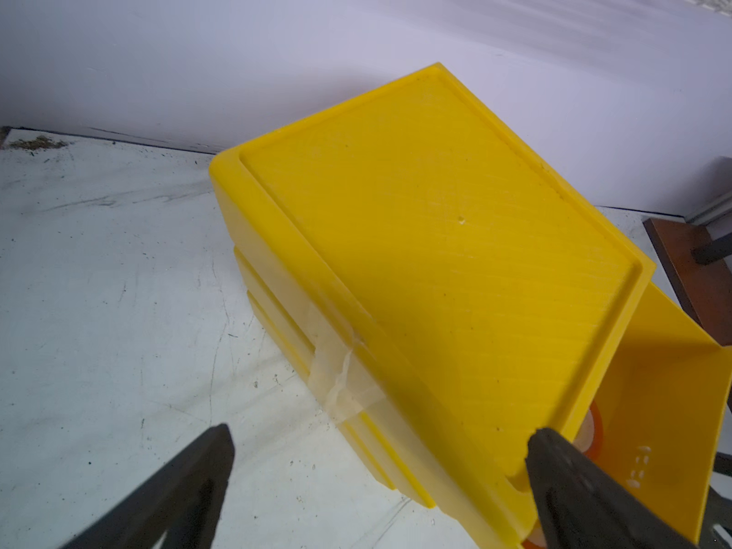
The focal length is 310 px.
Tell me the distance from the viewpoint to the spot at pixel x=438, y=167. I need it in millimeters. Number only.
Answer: 186
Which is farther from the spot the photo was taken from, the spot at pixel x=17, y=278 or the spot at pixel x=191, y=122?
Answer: spot at pixel x=191, y=122
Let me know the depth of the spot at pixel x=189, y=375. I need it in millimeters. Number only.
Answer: 316
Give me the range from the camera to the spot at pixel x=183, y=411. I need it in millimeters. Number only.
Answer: 303
